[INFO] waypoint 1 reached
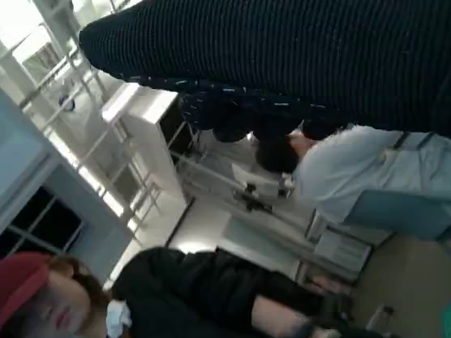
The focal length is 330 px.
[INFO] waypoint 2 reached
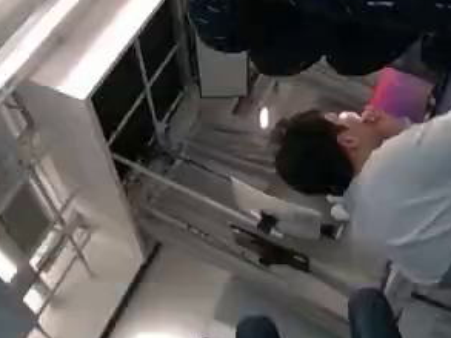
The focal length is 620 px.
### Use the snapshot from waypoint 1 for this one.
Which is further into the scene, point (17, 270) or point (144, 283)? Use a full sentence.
Comparing point (144, 283) and point (17, 270), the more distant object is point (144, 283).

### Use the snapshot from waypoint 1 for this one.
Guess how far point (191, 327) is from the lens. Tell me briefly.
By my estimate, point (191, 327) is 64.7 cm from the camera.

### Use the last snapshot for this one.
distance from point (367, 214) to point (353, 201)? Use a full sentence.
Taking depth into account, point (367, 214) and point (353, 201) are 3.7 cm apart.

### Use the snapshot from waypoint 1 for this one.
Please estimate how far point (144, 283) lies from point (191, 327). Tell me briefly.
From point (144, 283) to point (191, 327) it is 15.8 cm.

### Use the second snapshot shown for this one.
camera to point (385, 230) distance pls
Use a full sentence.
The distance between the camera and point (385, 230) comes out to 110.2 cm.

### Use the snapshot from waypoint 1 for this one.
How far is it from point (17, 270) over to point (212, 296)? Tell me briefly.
Point (17, 270) and point (212, 296) sit about 38.2 cm from each other.

